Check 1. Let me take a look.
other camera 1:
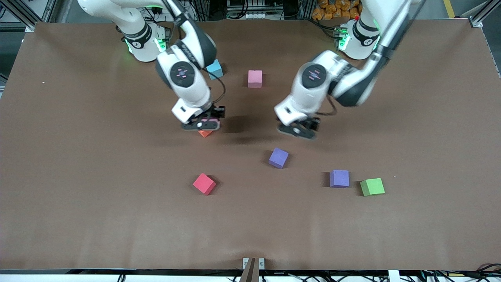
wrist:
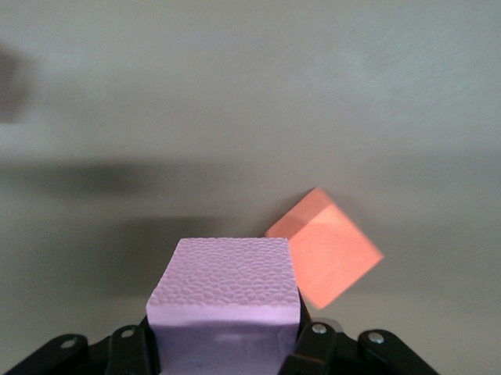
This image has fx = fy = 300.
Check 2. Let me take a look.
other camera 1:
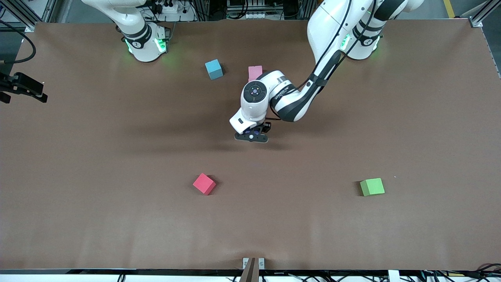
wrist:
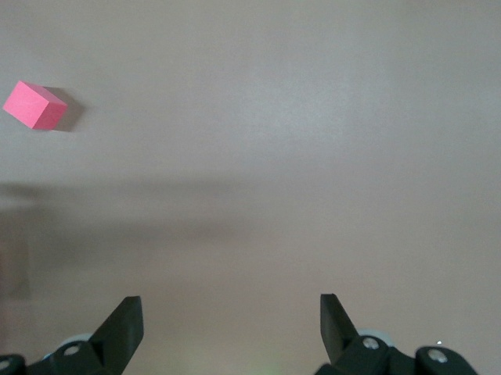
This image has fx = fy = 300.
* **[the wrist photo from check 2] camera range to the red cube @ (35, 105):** 514 millimetres
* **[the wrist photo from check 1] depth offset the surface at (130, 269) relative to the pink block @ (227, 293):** 167 millimetres
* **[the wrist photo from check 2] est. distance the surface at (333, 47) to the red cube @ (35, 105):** 542 millimetres
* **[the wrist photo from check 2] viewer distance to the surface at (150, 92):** 580 millimetres
